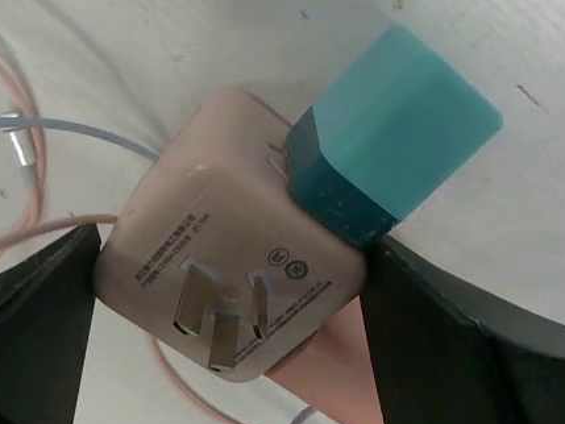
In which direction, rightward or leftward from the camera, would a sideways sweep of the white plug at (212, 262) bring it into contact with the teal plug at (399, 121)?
Rightward
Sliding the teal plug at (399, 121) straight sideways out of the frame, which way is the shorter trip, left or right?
Right
